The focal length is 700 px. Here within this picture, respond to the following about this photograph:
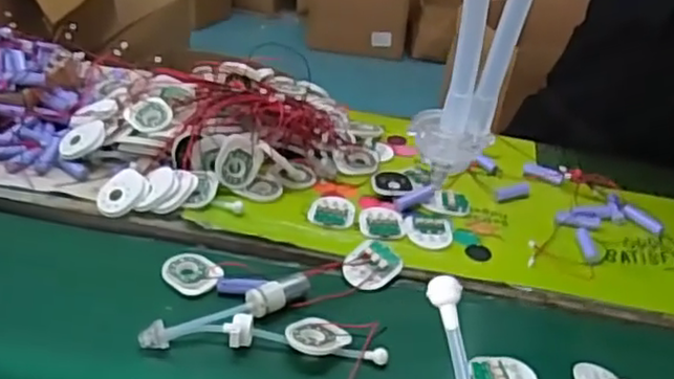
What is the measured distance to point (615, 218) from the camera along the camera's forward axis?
84.5cm

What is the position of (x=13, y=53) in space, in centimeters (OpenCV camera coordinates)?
(-43.1, -18.0, 93.1)

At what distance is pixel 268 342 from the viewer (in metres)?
0.634

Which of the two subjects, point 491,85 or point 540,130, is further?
point 540,130

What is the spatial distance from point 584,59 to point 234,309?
73.6 cm

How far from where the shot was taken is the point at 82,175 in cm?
81.2

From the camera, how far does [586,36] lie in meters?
1.102

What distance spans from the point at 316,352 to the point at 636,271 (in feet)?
1.241

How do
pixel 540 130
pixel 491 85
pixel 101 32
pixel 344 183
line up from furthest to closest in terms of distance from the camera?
pixel 101 32 → pixel 540 130 → pixel 344 183 → pixel 491 85

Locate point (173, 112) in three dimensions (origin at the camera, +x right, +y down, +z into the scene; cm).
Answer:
(-19.9, -9.4, 85.5)

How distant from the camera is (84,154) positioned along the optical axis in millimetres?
824

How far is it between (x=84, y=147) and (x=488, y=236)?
480 mm

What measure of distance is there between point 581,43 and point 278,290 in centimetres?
71.5

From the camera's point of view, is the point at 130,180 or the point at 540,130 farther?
the point at 540,130

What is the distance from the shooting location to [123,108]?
0.862 meters

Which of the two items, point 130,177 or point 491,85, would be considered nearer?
point 491,85

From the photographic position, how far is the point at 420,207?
81.8cm

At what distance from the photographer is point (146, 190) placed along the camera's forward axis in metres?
0.774

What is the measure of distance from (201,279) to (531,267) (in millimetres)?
346

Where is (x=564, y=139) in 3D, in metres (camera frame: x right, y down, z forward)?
(0.368, -0.080, 1.143)

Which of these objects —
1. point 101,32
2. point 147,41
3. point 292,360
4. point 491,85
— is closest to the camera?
point 491,85

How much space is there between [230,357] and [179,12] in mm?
2180

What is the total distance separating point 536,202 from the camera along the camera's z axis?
857mm
